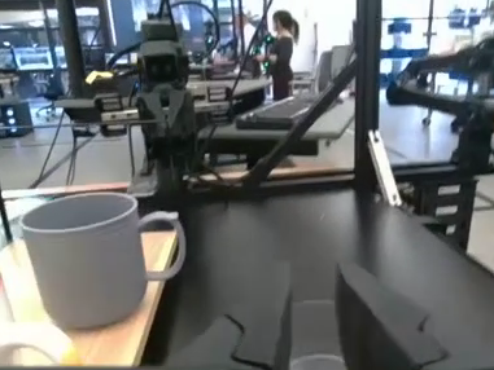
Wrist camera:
To separate the mug @ (x=81, y=229) from the gripper, is it good advice to move the mug @ (x=81, y=229) toward the camera image's left? -> Yes
To make the centring error on the mug @ (x=81, y=229) worse, should the camera be rotated right or left? -> Right
Assuming identical actual sizes, which would cover more pixels: the white handle @ (x=34, y=335) or the mug @ (x=81, y=229)? -> The white handle
